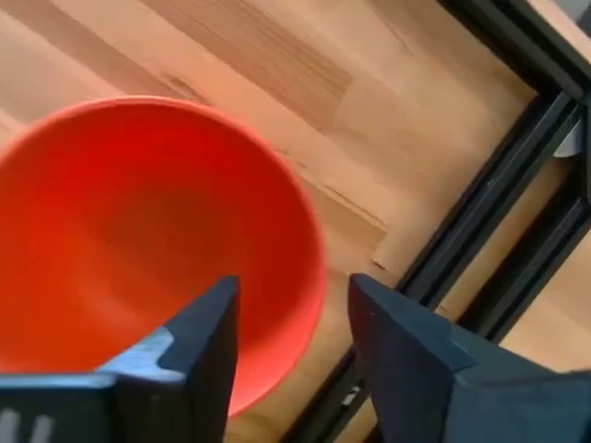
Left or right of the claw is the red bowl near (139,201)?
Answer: Left.
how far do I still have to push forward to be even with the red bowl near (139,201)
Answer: 11.6 cm.
